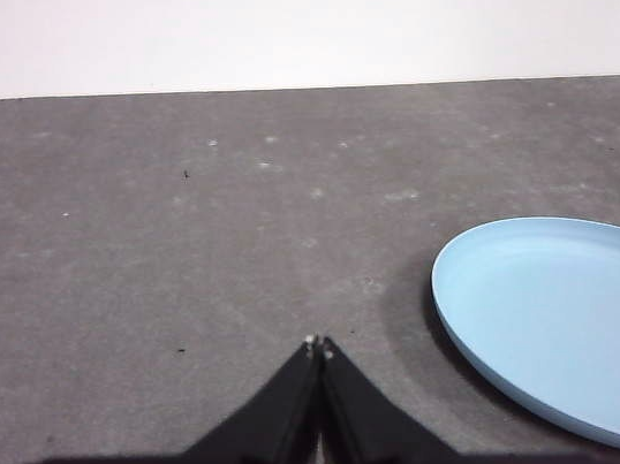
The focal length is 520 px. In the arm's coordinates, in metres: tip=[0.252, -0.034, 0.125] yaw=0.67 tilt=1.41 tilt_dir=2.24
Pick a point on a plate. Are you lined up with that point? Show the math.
Plate: at (571, 317)
Spot straight below the gripper: below the image
Offset right in the image ≈ 0.157 m
Offset up in the image ≈ 0.158 m
Image right, in the arm's axes = (cos(yaw), sin(yaw)) = (cos(0.67), sin(0.67)) = (0.784, 0.621)
Image up, in the arm's axes = (-sin(yaw), cos(yaw)) = (-0.621, 0.784)
Move = offset right * image right + offset up * image up = 0.157 * (0.784, 0.621) + 0.158 * (-0.621, 0.784) = (0.025, 0.221) m
Goal = tip + move = (0.252, -0.034) + (0.025, 0.221) = (0.277, 0.187) m
Length of the move = sqrt(0.025^2 + 0.221^2) = 0.222 m
Lined up (within 0.02 m)? 0.222 >= 0.02, so no
